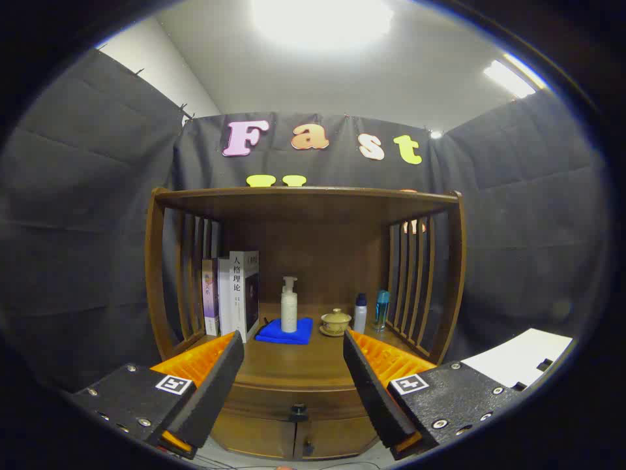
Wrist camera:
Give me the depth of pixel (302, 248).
It's about 64.7cm away.
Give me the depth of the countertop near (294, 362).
It's about 37.9cm away.
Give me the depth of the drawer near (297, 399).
It's about 26.8cm away.
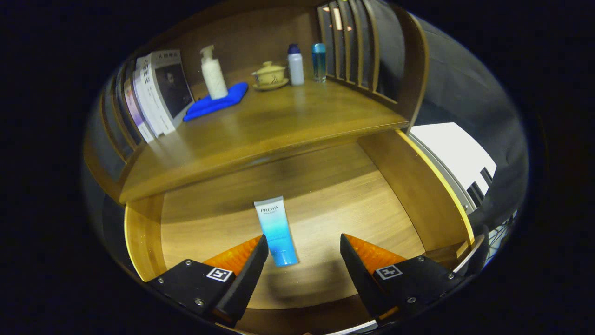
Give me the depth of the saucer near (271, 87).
It's about 28.2cm away.
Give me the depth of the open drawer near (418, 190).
It's about 17.3cm away.
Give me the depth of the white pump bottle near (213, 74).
It's about 21.9cm away.
